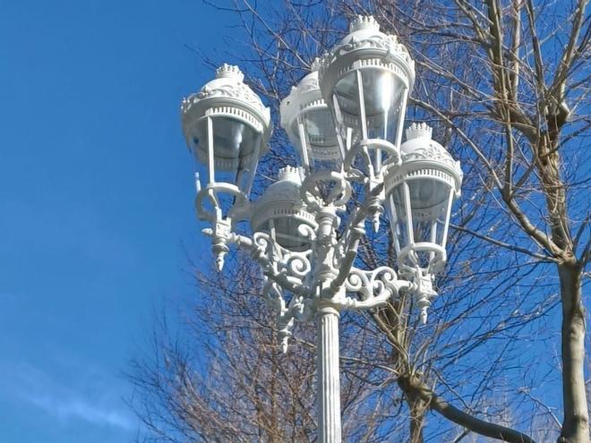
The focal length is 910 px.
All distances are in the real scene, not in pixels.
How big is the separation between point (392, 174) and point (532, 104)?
134 inches

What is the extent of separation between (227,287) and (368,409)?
2.66m

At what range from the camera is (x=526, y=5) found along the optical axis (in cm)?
768

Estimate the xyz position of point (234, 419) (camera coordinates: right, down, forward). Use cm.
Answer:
(-83, 268, 1233)

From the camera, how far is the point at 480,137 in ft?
33.8

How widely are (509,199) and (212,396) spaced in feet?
20.8

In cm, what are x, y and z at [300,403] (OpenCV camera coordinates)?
(6, 231, 1153)

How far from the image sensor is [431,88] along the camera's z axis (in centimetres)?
991

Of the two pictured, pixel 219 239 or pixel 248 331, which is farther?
pixel 248 331

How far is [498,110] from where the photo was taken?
8.02 m

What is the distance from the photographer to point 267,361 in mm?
12368

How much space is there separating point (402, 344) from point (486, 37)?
11.3 feet

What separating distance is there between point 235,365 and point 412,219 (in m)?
8.06

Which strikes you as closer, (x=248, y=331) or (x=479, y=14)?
(x=479, y=14)

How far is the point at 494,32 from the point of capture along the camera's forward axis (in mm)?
7889

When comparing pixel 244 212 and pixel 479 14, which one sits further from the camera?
pixel 479 14

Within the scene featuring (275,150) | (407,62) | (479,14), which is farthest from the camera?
(275,150)

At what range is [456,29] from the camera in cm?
874

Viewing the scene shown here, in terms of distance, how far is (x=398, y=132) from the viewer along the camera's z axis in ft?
14.9

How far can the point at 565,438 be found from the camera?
692 cm

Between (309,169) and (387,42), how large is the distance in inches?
34.5

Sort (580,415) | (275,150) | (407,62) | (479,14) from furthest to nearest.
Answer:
(275,150) > (479,14) > (580,415) > (407,62)

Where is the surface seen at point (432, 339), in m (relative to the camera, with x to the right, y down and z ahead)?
(1.46, 1.26, 9.65)
